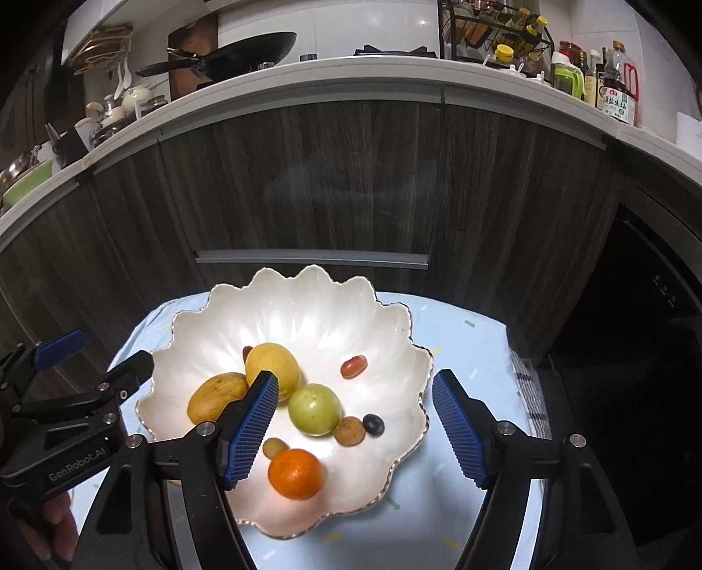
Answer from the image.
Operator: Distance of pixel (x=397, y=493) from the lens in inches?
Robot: 7.6
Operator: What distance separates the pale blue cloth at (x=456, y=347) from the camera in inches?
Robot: 12.0
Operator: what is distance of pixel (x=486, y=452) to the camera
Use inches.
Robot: 2.6
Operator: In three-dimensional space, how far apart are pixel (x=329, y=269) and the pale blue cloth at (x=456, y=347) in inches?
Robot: 14.4
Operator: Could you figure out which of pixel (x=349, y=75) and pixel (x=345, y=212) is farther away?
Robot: pixel (x=345, y=212)
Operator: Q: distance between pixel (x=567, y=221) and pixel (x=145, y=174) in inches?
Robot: 38.6
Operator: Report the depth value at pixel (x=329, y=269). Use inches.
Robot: 23.5
